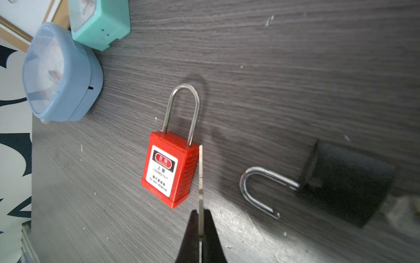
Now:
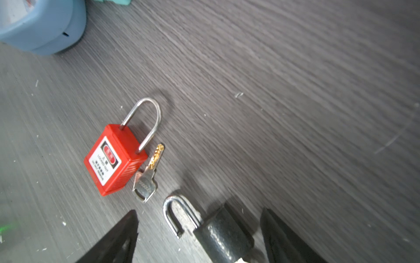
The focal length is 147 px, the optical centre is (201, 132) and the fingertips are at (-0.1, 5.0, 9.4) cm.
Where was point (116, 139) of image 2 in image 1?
[164, 141]
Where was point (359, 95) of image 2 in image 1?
out of view
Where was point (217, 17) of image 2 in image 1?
out of view
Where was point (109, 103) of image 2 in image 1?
[144, 122]
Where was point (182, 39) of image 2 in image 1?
[186, 20]
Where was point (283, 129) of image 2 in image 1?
[346, 13]
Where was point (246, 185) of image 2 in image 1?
[334, 104]
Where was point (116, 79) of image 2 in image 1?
[142, 97]
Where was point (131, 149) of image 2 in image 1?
[182, 143]
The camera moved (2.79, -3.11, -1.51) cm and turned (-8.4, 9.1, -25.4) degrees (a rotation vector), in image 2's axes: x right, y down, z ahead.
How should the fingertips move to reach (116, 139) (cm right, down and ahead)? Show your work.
Same point in image 1: (164, 141)
Lens distortion: small
Corrected for the turn = (164, 141) rotated by (8.4, -9.1, 25.4) degrees = (143, 97)
Disparity in y = 97 - 139 = -42 px
Pixels from centre = 97 - 132 = -35 px
Depth = (focal length · move down - pixels from centre · move ahead) / disparity = (147 · (-3.11) - (-35) · (-1.51)) / (-42) = (-457.17 - 52.85) / (-42) = -510.02 / (-42) = 12.1 cm
Right of the camera = (x - centre x) · depth / focal length = (116 - 201) · 12.1 / 147 = -7.0 cm
Down from the camera = (y - centre y) · depth / focal length = (139 - 132) · 12.1 / 147 = 0.6 cm
From the fingertips = (right, down, depth) - fingertips = (-7.0, 0.6, 12.1) - (-0.1, 5.0, 9.4) = (-6.9, -4.4, 2.7) cm
Between the fingers? no
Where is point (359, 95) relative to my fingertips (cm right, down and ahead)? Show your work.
Same point in image 1: out of view, so can't triangulate
Depth by eye ≈ 8.2 cm
Right of the camera = (x - centre x) · depth / focal length = (359 - 201) · 8.2 / 147 = 8.8 cm
Down from the camera = (y - centre y) · depth / focal length = (95 - 132) · 8.2 / 147 = -2.1 cm
From the fingertips = (right, down, depth) - fingertips = (8.8, -2.1, 8.2) - (-0.1, 5.0, 9.4) = (8.9, -7.1, -1.2) cm
Between the fingers? no
